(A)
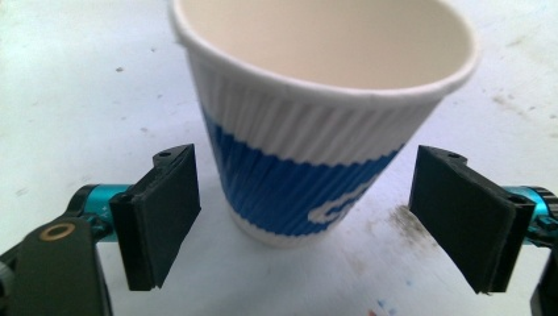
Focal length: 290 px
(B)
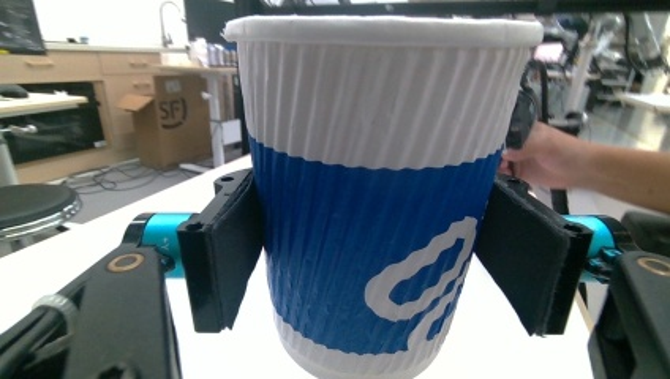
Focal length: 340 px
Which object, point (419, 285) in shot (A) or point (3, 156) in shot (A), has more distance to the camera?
point (3, 156) in shot (A)

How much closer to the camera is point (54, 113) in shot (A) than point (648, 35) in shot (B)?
206.3cm

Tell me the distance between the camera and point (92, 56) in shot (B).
~230.9cm

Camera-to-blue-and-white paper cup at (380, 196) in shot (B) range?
~6.4cm

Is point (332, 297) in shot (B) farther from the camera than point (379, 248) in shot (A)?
no

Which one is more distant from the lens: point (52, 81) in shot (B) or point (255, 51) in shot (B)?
point (52, 81) in shot (B)

